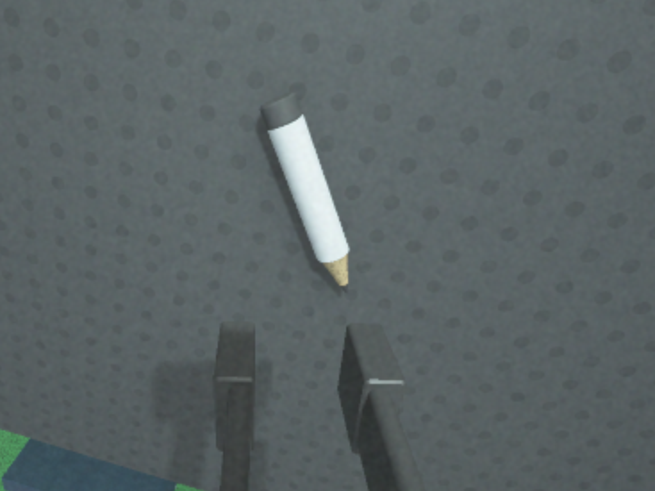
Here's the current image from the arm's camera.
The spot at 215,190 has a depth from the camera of 19.5 centimetres.
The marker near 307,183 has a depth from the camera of 17.8 centimetres.
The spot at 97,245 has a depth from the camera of 20.9 centimetres.
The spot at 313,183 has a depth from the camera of 17.8 centimetres.
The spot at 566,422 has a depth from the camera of 27.0 centimetres.
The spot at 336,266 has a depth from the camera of 20.1 centimetres.
